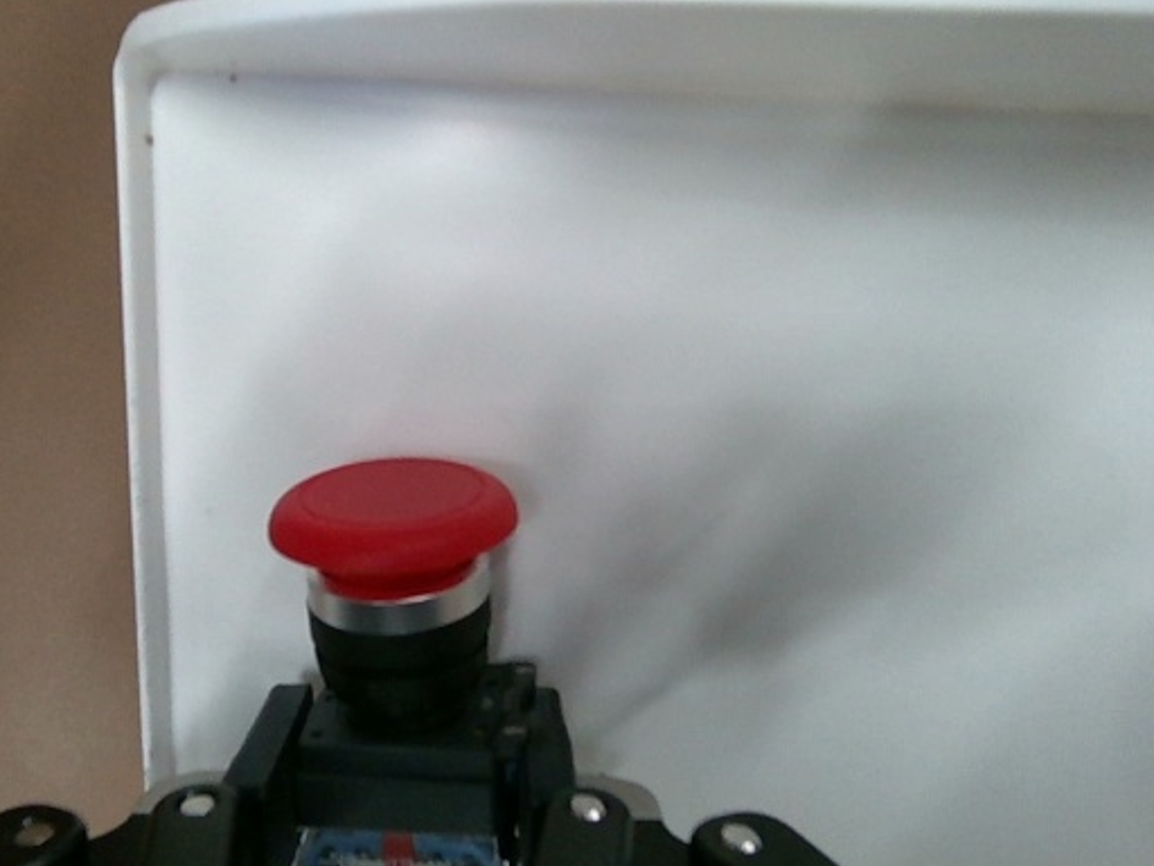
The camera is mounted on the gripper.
**Question:** is the red-capped button over 7 cm wide
**Answer:** no

**Question:** Please tell me the depth of the red-capped button as seen from the camera. Roughly is fine.
**Answer:** about 13 cm

